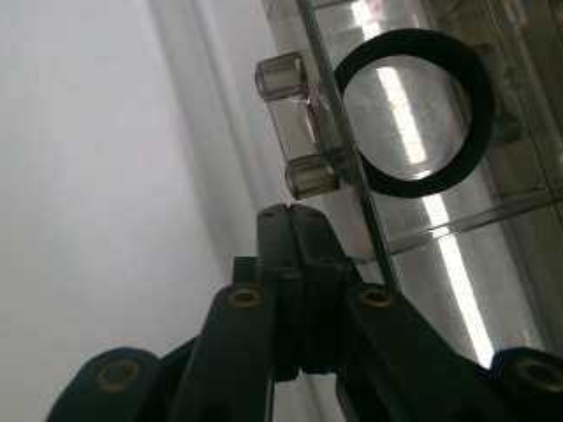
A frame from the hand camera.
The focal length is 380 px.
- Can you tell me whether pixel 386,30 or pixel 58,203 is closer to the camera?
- Pixel 58,203.
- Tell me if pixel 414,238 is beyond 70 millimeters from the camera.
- Yep.
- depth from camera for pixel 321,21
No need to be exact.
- Approx. 146 millimeters.
